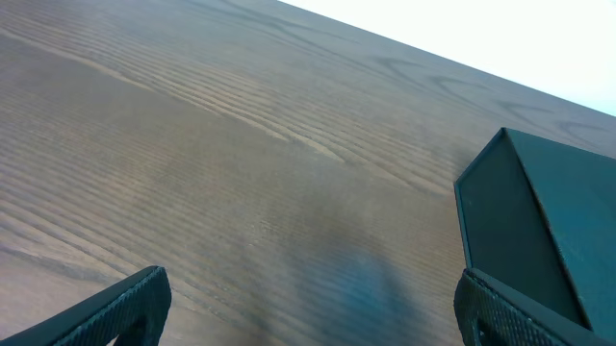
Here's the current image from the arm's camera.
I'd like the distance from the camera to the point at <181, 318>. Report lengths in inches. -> 7.8
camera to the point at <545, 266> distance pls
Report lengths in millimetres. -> 188
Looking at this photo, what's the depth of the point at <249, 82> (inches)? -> 15.1
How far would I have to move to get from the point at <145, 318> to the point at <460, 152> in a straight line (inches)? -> 14.7
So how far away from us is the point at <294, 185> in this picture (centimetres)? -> 28.9
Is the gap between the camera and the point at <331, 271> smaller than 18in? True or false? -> True
